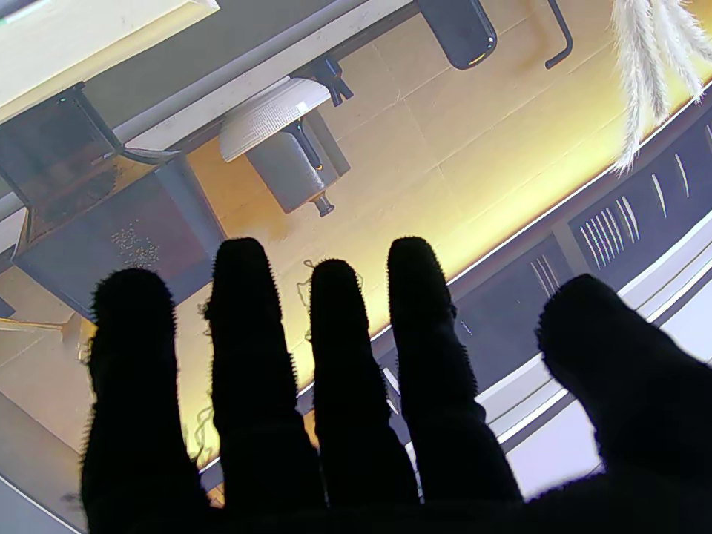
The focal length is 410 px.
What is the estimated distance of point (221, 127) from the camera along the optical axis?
1.551ft

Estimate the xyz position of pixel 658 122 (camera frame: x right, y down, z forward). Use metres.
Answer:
(0.510, -0.243, 0.665)

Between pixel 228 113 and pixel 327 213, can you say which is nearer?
pixel 228 113

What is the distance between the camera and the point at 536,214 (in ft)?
2.04

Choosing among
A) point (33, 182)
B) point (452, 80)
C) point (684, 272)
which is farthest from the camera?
point (684, 272)

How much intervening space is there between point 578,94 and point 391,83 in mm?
306

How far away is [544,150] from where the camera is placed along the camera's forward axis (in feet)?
1.98

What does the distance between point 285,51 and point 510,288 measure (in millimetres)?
462

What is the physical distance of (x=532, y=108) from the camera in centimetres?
58.6

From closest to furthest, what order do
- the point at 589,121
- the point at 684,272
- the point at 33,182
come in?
1. the point at 33,182
2. the point at 589,121
3. the point at 684,272

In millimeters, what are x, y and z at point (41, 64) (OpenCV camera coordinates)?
(-289, -186, 374)

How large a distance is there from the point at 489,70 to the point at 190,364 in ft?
1.84

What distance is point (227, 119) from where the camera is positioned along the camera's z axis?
0.47 metres

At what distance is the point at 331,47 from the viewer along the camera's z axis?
49.7cm

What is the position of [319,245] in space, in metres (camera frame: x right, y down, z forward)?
(-0.048, -0.029, 0.535)

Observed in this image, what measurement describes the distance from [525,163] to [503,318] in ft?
0.79

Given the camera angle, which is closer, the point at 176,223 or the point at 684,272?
the point at 176,223

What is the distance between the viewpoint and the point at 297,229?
1.713ft

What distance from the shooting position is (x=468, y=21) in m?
0.54

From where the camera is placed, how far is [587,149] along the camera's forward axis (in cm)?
62.6

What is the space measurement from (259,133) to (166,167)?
112mm

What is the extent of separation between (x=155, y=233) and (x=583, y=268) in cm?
63.9

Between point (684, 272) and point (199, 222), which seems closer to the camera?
point (199, 222)
